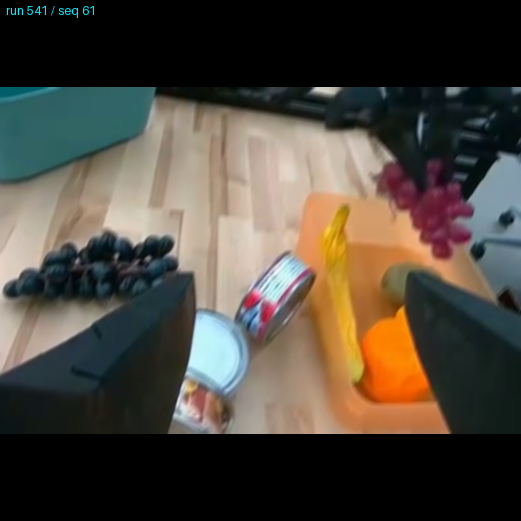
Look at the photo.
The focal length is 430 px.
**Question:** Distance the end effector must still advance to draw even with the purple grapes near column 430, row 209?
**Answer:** around 29.3cm

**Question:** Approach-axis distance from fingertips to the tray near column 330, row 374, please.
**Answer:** around 22.7cm

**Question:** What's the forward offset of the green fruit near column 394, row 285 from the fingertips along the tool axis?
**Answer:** around 33.6cm

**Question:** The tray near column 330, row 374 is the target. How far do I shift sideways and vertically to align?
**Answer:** 5.0cm right; 22.1cm down

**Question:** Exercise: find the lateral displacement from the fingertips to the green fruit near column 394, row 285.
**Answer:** 13.7cm right

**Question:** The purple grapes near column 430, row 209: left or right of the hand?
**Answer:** right

